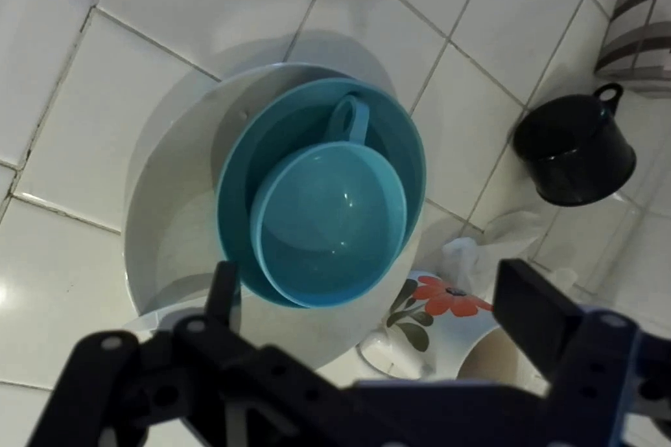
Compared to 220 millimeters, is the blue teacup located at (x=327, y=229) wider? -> Nope.
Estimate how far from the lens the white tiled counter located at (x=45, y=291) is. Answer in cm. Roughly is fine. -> Around 29 centimeters.
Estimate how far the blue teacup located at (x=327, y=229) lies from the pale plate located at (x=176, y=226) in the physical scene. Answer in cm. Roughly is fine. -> Around 10 centimeters.
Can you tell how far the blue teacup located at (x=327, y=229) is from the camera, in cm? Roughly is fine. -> Around 32 centimeters.
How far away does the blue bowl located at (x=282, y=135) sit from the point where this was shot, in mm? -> Around 285 millimeters.
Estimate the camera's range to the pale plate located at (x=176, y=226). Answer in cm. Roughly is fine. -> Around 29 centimeters.
